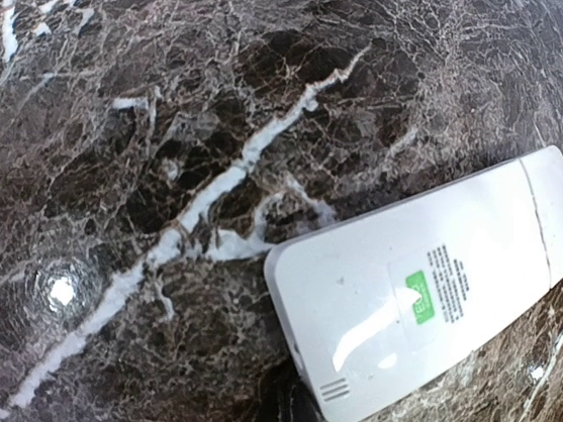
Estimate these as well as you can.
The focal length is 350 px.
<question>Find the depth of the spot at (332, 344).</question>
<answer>8.3 centimeters</answer>
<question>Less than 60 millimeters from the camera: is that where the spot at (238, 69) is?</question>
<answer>No</answer>
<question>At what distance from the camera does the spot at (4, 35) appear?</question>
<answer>8.7 centimeters</answer>
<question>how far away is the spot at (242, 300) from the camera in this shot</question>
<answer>9.7 centimeters</answer>
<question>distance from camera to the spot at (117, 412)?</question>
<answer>8.4 centimeters</answer>
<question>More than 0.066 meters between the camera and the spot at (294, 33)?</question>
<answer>Yes</answer>
